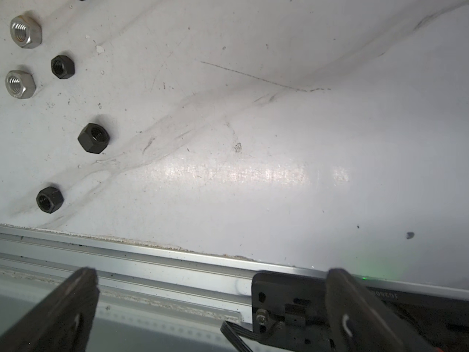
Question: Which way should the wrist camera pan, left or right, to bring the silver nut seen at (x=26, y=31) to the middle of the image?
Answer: left

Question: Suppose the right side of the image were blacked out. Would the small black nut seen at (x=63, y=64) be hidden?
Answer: no

